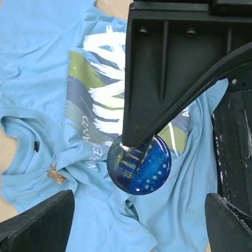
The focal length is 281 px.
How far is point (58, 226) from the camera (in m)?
0.122
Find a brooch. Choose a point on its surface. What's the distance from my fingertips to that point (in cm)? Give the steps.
Where the fingertips would meet: at (138, 197), depth ≈ 14.8 cm
Brooch: at (143, 168), depth ≈ 18.6 cm
Ahead = object depth - fingertip depth = 18.6 - 14.8 = 3.8 cm
Right of the fingertips ≈ 0.1 cm
Down from the fingertips ≈ -1.3 cm
Straight-line distance = √(ahead² + right² + down²) = √(3.8² + 0.1² + (-1.3)²) = 4.0 cm
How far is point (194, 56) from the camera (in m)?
0.177
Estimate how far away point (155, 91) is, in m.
0.181
